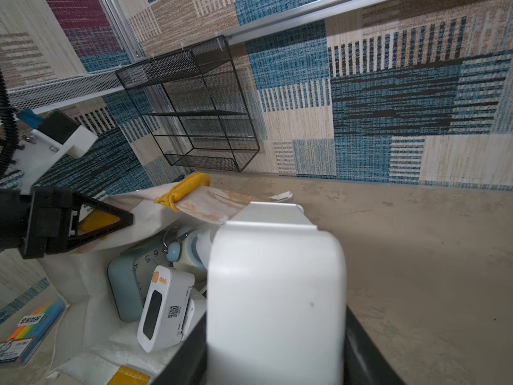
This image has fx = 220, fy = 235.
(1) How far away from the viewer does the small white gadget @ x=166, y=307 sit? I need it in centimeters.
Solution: 29.7 centimeters.
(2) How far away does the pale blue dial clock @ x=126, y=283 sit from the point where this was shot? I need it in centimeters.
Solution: 32.7 centimeters.
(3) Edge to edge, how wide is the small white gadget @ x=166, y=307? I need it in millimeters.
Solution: 63 millimeters.
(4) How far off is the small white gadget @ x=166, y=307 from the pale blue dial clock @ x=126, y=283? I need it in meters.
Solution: 0.085 meters.
